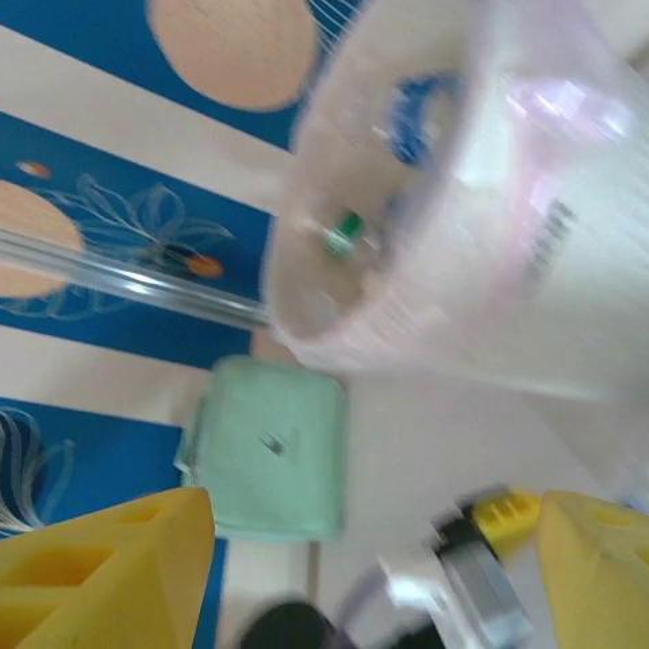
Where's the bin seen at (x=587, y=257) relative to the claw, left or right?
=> right
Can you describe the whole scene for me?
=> A tilted, blurry view shows a whitish container with small blue and green things inside, next to a mint green case-like object. A blue and white patterned surface with leafy line drawings is on the left, and a clear rod crosses it. Yellow gripper fingers show at the bottom corners, near a blurry yellow, black and silver object.
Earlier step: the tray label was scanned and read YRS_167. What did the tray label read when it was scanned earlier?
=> YRS_167
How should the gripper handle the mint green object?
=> Grip it gently by its opposite sides and lift it slowly, without squeezing hard.
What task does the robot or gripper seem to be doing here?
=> Possibly sorting or tidying small items
